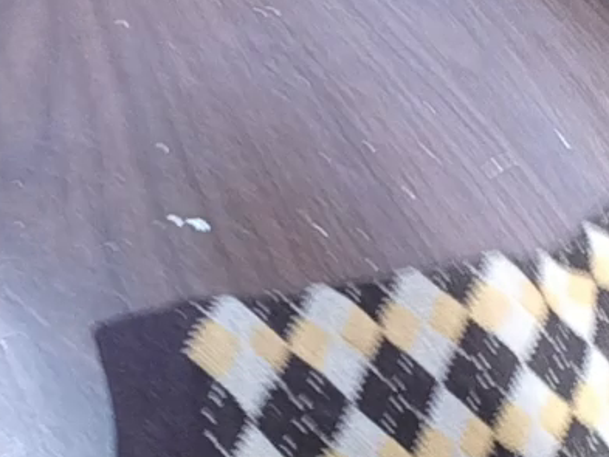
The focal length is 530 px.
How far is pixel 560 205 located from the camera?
19.4 centimetres

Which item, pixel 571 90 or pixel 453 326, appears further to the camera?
pixel 571 90

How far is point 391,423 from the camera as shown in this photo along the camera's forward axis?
0.136 m

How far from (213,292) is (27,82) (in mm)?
112

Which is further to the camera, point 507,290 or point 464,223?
point 464,223

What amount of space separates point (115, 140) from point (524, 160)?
0.157m

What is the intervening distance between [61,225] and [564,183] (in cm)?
19.1

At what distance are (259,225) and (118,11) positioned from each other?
11.9cm

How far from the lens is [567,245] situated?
185mm

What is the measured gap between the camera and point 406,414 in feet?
0.452

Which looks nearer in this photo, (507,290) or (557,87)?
(507,290)

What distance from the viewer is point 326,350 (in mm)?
144

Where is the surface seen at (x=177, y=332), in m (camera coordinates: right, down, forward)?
(-0.035, 0.028, 0.140)

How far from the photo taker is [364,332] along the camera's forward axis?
5.87 inches

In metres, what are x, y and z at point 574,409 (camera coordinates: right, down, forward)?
(0.087, 0.056, 0.146)

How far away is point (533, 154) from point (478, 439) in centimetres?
12.2

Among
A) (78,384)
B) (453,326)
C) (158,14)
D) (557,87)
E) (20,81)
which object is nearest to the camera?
(78,384)

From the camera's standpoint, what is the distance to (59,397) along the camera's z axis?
0.128m

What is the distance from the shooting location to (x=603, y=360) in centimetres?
15.7

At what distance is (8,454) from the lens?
0.117 meters

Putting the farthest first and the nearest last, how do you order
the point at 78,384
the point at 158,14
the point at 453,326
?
1. the point at 158,14
2. the point at 453,326
3. the point at 78,384

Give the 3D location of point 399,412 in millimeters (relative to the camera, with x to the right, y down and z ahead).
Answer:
(27, 51, 138)

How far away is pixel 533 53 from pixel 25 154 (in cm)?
23.4
